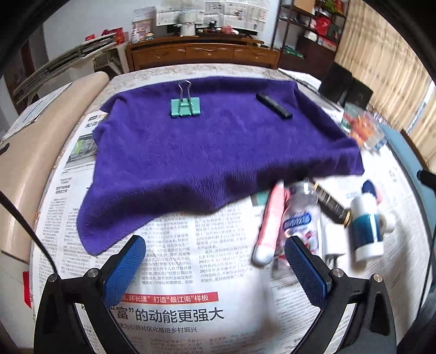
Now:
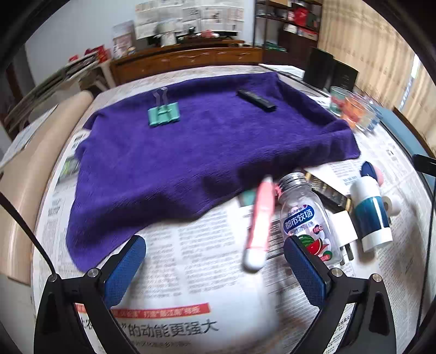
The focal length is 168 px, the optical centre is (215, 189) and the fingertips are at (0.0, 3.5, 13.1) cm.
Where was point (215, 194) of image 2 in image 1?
[232, 192]
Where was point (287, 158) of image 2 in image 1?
[300, 167]
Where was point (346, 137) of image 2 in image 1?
[353, 155]
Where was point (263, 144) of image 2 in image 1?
[278, 151]
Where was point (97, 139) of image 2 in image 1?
[116, 122]
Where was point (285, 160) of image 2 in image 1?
[298, 169]
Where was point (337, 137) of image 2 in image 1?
[345, 153]
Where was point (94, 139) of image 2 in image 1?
[113, 122]
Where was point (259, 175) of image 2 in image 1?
[273, 180]
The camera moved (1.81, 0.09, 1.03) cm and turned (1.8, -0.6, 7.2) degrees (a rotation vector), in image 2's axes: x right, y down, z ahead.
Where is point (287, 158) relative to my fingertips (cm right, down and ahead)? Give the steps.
Same point in image 1: (300, 167)
Lens distortion: too large to triangulate
Estimated depth ~ 14.2 cm
Right of the camera ~ 6.6 cm
Down from the camera ~ -2.9 cm
From the fingertips = (right, down, depth) - fingertips = (6.6, -2.9, 14.2) - (0.0, 3.5, 13.1) = (6.6, -6.4, 1.1) cm
If I closed now, would that point be between the fingertips? no
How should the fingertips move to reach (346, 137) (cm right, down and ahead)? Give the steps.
Same point in image 1: (353, 155)
Lens distortion: too large to triangulate
Estimated depth ~ 15.9 cm
Right of the camera ~ 16.8 cm
Down from the camera ~ -6.6 cm
From the fingertips = (right, down, depth) - fingertips = (16.8, -6.6, 15.9) - (0.0, 3.5, 13.1) = (16.8, -10.1, 2.8) cm
If I closed now, would that point be between the fingertips? no
